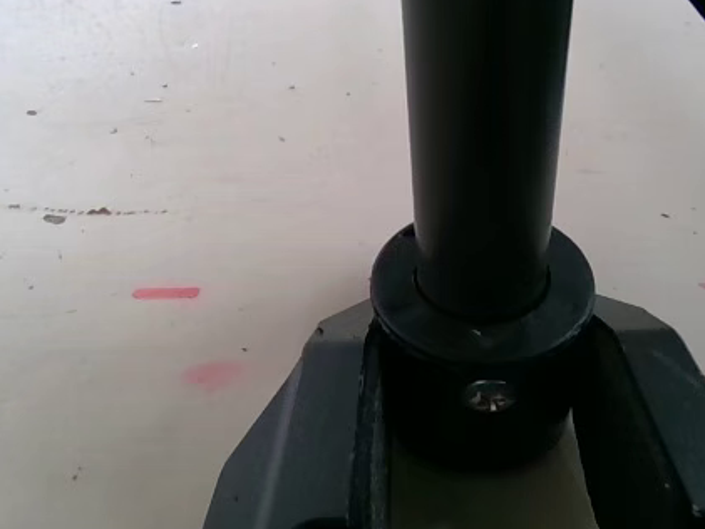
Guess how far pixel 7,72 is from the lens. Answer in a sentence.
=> The range from the camera to pixel 7,72 is 0.172 m.
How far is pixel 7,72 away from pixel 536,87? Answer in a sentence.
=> Between pixel 7,72 and pixel 536,87, the distance is 0.154 m.
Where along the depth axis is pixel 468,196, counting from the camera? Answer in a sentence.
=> From the viewpoint of this photo, pixel 468,196 is 0.070 m away.
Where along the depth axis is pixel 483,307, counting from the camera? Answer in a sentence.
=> The z-distance from the camera to pixel 483,307 is 0.077 m.
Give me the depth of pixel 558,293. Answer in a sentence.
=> The depth at pixel 558,293 is 0.079 m.
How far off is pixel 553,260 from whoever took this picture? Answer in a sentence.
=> Pixel 553,260 has a depth from the camera of 0.083 m.
